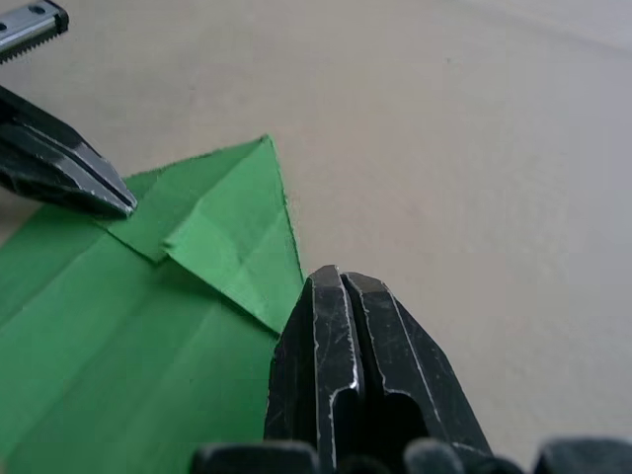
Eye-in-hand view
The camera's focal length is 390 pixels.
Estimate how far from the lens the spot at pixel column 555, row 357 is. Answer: About 0.103 m
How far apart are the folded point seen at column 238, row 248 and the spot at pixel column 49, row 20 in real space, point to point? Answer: About 0.137 m
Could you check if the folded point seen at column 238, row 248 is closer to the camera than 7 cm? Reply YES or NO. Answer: NO
